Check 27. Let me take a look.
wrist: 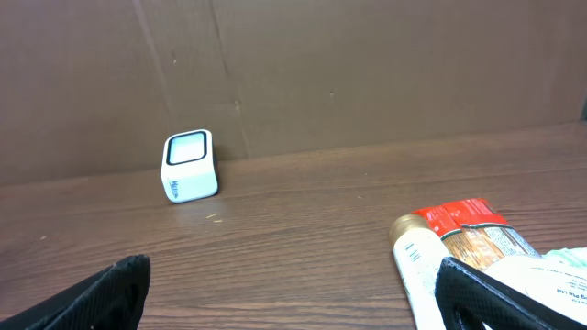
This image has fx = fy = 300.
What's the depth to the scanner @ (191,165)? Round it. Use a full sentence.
Along the camera's viewing axis, the scanner @ (191,165) is 51 centimeters out.
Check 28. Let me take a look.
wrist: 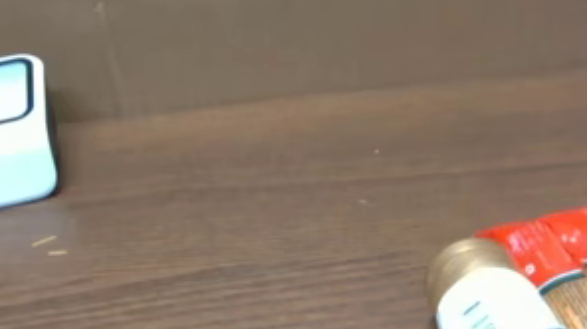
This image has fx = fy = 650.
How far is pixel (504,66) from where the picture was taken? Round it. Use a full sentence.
In camera coordinates, pixel (504,66) has a depth of 63 centimeters.
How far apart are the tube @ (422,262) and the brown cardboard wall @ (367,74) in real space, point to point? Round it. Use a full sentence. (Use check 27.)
From the tube @ (422,262) to the brown cardboard wall @ (367,74) it is 39 centimeters.
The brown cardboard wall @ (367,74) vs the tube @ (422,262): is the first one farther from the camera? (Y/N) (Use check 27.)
Y
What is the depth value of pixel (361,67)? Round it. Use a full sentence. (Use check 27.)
Pixel (361,67) lies at roughly 56 centimeters from the camera.
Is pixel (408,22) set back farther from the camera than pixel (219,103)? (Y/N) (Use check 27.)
N
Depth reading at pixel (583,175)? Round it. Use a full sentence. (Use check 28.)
Pixel (583,175) appears at a camera distance of 47 centimeters.
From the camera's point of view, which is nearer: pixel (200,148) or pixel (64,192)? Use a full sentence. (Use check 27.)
Of pixel (200,148) and pixel (64,192), nearest the camera position is pixel (200,148).
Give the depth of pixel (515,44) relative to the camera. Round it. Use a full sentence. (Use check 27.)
From the look of it, pixel (515,44) is 52 centimeters from the camera.
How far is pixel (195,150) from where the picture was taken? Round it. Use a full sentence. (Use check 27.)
Seen from the camera, pixel (195,150) lies at a depth of 54 centimeters.
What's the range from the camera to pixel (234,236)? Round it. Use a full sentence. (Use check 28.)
The camera is separated from pixel (234,236) by 44 centimeters.
